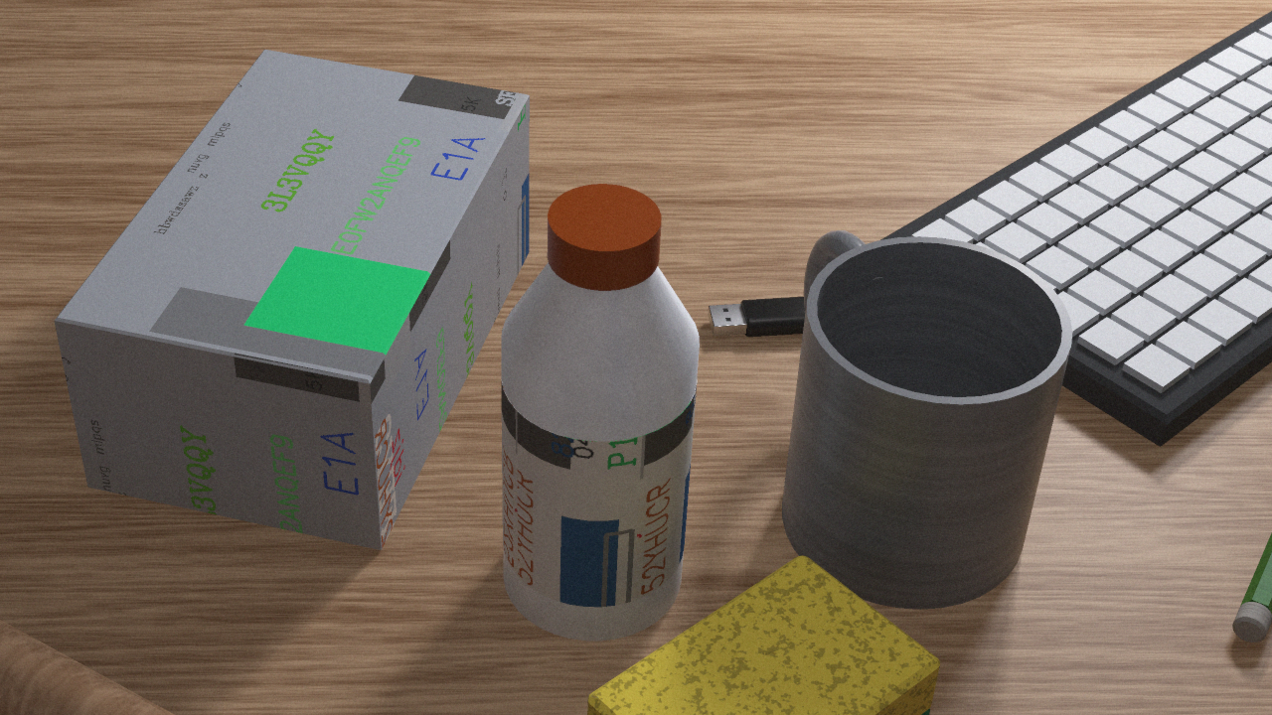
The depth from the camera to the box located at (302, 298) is 58.3 cm.
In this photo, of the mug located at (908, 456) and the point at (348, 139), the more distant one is the point at (348, 139).
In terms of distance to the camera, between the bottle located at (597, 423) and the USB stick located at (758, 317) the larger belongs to the USB stick.
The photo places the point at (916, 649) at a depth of 54.2 cm.
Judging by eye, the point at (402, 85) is 67.5 cm from the camera.
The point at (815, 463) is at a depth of 57.8 cm.
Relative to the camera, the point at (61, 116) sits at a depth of 77.7 cm.
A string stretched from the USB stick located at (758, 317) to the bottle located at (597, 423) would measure 17.4 cm.
